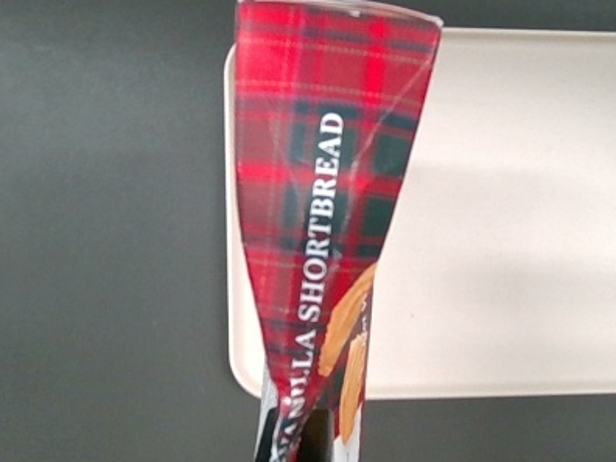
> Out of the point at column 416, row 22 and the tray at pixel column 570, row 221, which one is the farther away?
The tray at pixel column 570, row 221
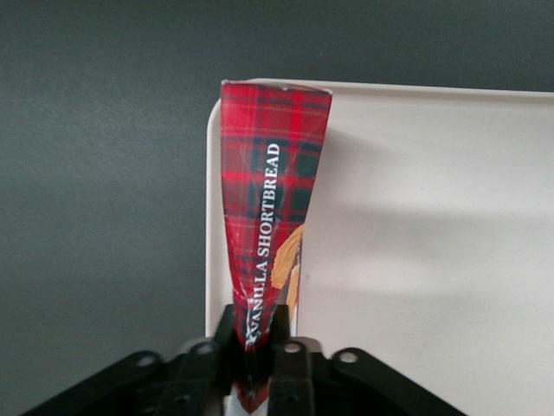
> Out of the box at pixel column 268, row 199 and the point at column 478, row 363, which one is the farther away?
The point at column 478, row 363
